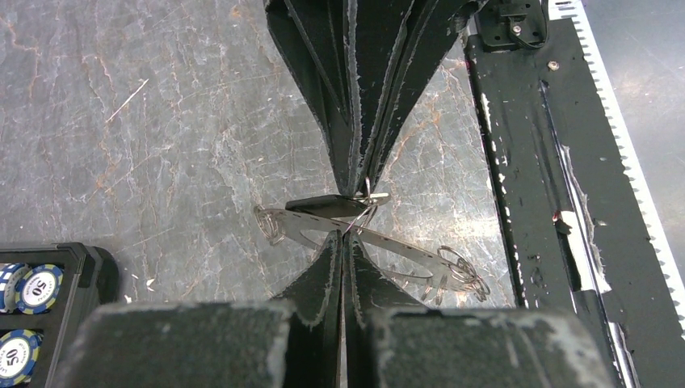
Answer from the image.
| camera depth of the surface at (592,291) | 289 mm |
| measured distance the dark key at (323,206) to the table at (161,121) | 313 mm |
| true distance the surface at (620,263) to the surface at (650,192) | 75 mm |
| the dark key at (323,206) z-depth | 165 mm |
